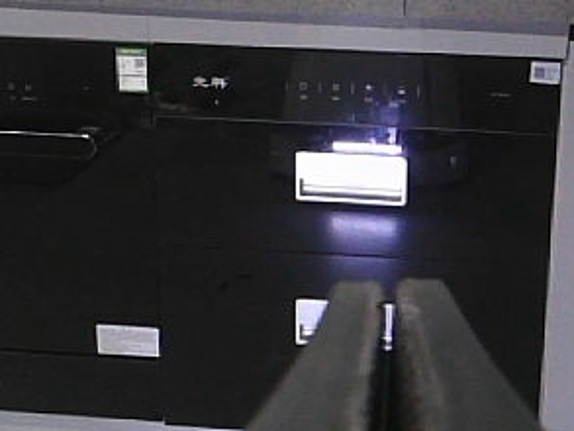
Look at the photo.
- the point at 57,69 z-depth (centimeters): 144.7
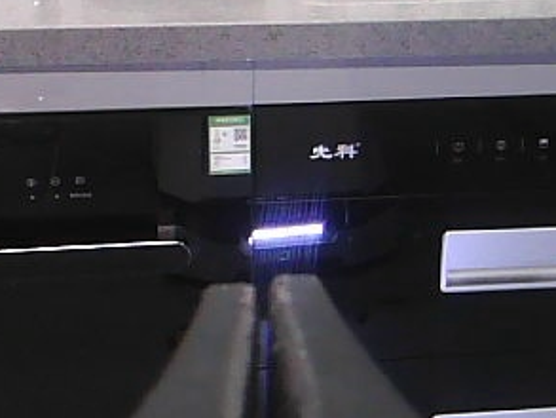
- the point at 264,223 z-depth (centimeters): 102.5
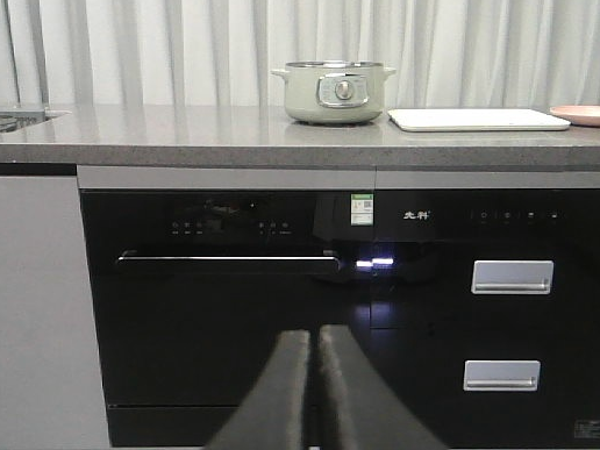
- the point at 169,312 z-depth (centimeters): 123.6
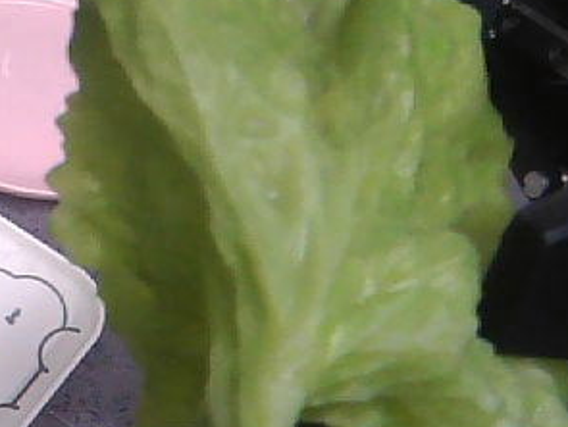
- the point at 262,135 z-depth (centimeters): 12.0
